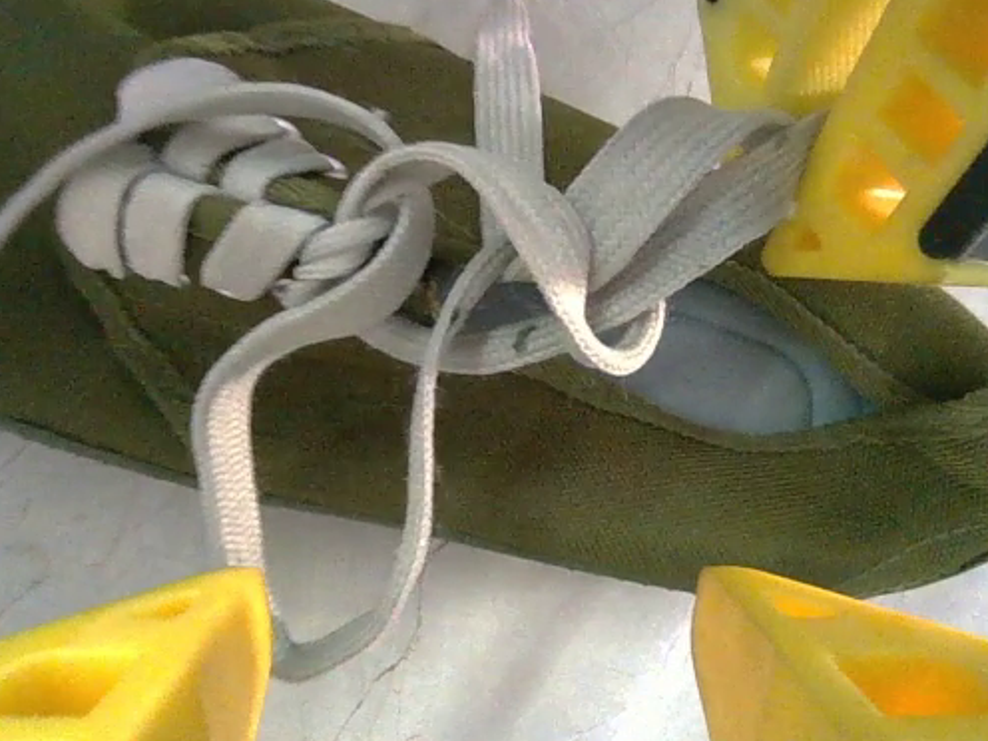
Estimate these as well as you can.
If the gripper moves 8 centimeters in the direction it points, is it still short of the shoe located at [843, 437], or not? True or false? false
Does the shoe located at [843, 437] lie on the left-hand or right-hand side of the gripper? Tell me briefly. The shoe located at [843, 437] lies to the gripper's right.
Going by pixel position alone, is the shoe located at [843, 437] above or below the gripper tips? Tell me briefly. The shoe located at [843, 437] appears above the gripper tips in the image.
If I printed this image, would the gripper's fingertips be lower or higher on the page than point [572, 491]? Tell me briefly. In the image, the gripper's fingertips appear lower than point [572, 491].
